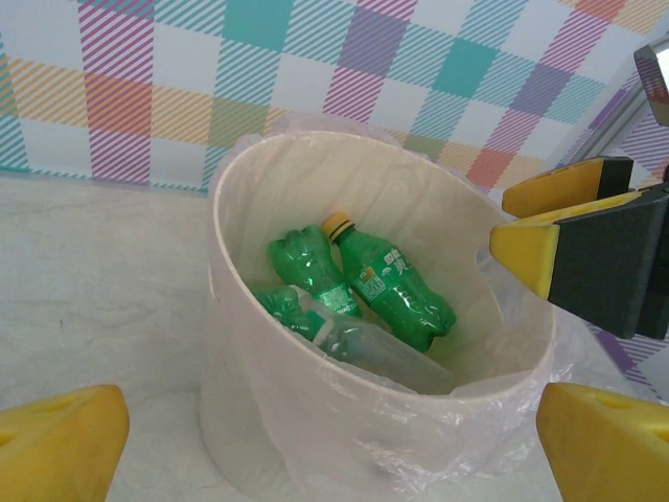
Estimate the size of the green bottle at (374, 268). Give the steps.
True span: about 15.9 cm
Edge pixels: (329, 219), (436, 336)
Span in the image = sqrt((436 - 329)^2 + (336 - 219)^2) = 159 px
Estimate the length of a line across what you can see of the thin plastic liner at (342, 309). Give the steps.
True span: about 24.1 cm
Edge pixels: (212, 304), (567, 319)
Span in the image = sqrt((567 - 212)^2 + (319 - 304)^2) = 355 px
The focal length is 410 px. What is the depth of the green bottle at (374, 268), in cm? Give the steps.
Depth = focal length * true span / span in the image = 410 * 15.9 / 159 = 41.0 cm
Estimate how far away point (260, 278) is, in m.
0.436
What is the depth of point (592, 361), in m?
0.728
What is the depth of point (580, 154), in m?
0.877
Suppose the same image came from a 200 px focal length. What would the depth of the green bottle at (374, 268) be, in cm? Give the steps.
Depth = focal length * true span / span in the image = 200 * 15.9 / 159 = 20.0 cm
